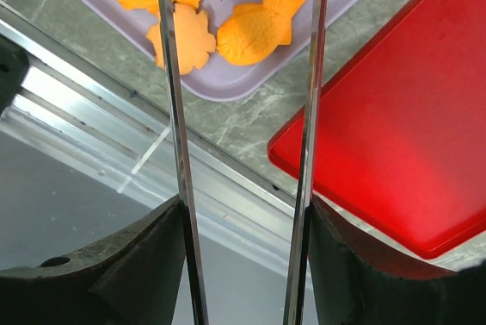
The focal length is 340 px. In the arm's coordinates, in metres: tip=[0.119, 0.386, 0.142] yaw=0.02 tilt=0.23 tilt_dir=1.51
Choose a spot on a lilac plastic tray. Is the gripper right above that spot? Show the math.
Lilac plastic tray: pixel (220, 81)
Spot straight below the gripper: (249, 89)
Offset right in the picture ≈ -0.021 m
Offset up in the picture ≈ 0.003 m
Picture right, in the arm's axes = (cos(yaw), sin(yaw)) = (cos(0.02), sin(0.02)) = (1.000, 0.020)
Picture up, in the arm's axes = (-sin(yaw), cos(yaw)) = (-0.020, 1.000)
Move = offset right × picture right + offset up × picture up = -0.021 × (1.000, 0.020) + 0.003 × (-0.020, 1.000) = (-0.021, 0.003) m
Target = tip + move = (0.119, 0.386) + (-0.021, 0.003) = (0.098, 0.389) m
Length of the move = √((-0.021)² + 0.003²) = 0.021 m
Lined up (within 0.02 m)? 0.021 ≥ 0.02, so no
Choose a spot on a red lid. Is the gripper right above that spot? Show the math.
Red lid: pixel (421, 153)
Spot straight below the gripper: (249, 89)
Offset right in the picture ≈ 0.149 m
Offset up in the picture ≈ -0.069 m
Picture right, in the arm's axes = (cos(yaw), sin(yaw)) = (cos(0.02), sin(0.02)) = (1.000, 0.020)
Picture up, in the arm's axes = (-sin(yaw), cos(yaw)) = (-0.020, 1.000)
Move = offset right × picture right + offset up × picture up = 0.149 × (1.000, 0.020) + (-0.069) × (-0.020, 1.000) = (0.150, -0.066) m
Target = tip + move = (0.119, 0.386) + (0.150, -0.066) = (0.269, 0.320) m
Length of the move = √(0.150² + (-0.066)²) = 0.164 m
Lined up (within 0.02 m)? 0.164 ≥ 0.02, so no
